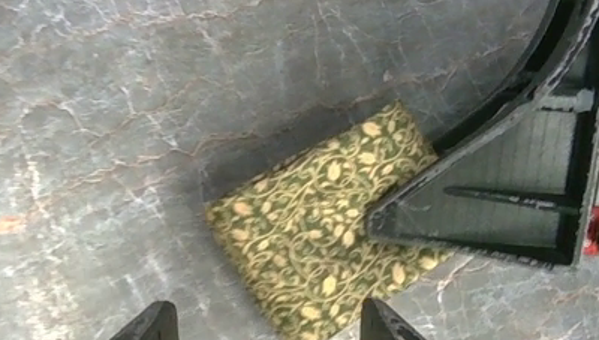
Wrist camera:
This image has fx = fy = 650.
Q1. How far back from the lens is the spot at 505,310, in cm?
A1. 32.7 centimetres.

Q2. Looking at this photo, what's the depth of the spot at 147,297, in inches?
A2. 11.3 inches.

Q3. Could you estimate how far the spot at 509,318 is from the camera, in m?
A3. 0.328 metres.

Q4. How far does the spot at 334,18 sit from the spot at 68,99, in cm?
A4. 12.5 centimetres.

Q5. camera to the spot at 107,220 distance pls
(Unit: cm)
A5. 28.3 centimetres.

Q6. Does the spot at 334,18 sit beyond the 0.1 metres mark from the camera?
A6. Yes.

